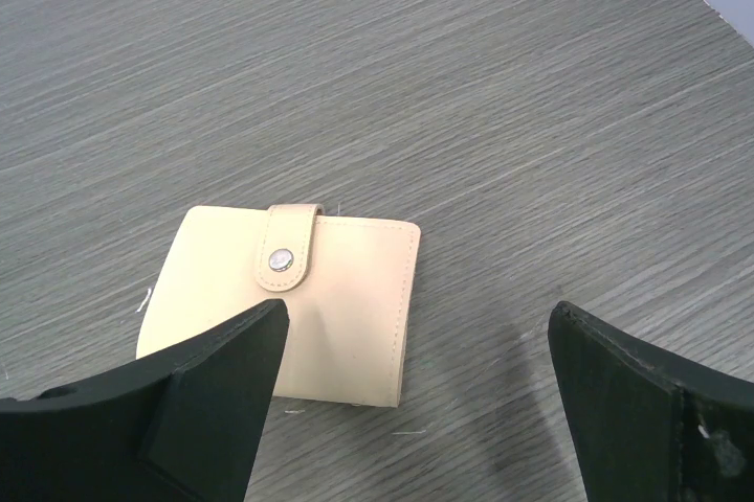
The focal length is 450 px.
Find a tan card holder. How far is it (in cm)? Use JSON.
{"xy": [331, 264], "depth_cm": 18.0}
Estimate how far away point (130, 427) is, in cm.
7.1
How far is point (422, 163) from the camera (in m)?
0.220
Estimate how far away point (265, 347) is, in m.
0.131
